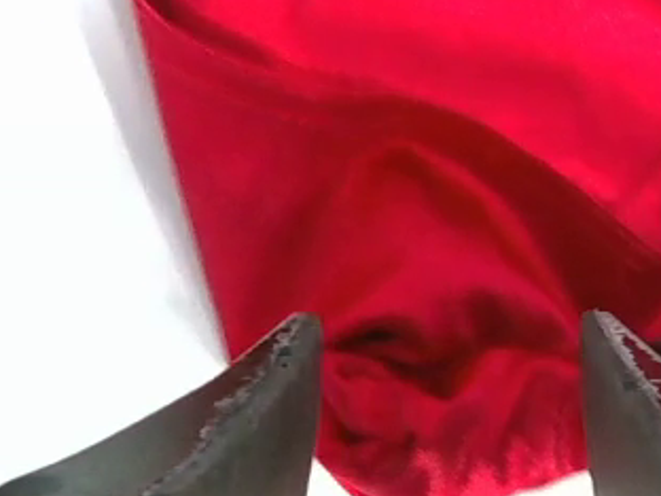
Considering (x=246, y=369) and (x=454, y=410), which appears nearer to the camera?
(x=246, y=369)

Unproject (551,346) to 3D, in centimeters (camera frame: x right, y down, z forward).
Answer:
(5.2, 2.3, 19.0)

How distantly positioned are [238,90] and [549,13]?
81 millimetres

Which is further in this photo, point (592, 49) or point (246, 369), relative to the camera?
point (592, 49)

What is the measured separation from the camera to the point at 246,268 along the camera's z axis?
0.548 feet

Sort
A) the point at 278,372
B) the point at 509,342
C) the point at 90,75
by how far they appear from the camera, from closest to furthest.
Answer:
1. the point at 278,372
2. the point at 90,75
3. the point at 509,342

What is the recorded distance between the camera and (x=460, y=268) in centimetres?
17.9

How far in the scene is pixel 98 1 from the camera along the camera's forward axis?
161 mm

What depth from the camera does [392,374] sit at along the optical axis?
17.8 centimetres

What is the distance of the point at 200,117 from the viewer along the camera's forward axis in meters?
0.159

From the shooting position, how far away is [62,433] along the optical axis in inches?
6.66

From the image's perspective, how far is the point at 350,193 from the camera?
170mm

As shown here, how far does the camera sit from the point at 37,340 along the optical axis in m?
0.165

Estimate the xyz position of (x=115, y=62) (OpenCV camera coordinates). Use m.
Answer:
(-0.041, -0.036, 0.163)

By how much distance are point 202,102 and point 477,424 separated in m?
0.090

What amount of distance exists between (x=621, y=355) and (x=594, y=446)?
0.023m

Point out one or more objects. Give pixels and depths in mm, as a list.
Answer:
- napkin (515,37): 187 mm

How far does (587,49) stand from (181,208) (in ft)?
0.343
